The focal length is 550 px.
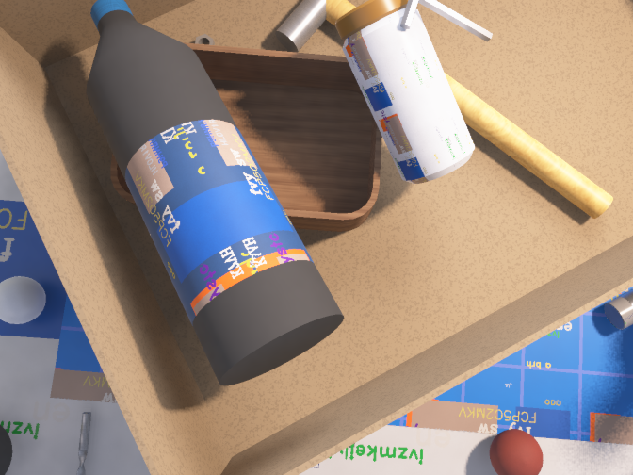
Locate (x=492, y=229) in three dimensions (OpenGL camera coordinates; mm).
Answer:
(162, 7, -501)

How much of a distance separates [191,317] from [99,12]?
260 mm

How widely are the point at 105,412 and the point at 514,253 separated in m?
0.387

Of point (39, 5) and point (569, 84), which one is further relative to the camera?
point (569, 84)

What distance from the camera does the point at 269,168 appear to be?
508mm

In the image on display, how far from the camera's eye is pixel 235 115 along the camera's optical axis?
0.515m

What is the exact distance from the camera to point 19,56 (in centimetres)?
46.5

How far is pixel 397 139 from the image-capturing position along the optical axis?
42.0 cm

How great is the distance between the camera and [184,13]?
0.534 metres

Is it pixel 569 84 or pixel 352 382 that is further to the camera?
pixel 569 84

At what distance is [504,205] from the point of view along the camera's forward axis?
505 mm

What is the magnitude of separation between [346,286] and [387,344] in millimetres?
63

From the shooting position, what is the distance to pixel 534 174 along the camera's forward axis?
1.670 feet

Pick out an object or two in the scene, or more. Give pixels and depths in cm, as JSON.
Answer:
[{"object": "jar", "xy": [405, 90], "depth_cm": 40.1}, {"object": "ball", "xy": [515, 453], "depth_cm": 43.5}, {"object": "bottle", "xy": [205, 202], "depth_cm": 34.4}]

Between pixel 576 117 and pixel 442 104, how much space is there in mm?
190

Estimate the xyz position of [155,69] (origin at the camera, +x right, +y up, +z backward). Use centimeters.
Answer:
(-10.9, 11.4, -38.2)

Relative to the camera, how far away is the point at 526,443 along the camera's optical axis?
43.9 cm
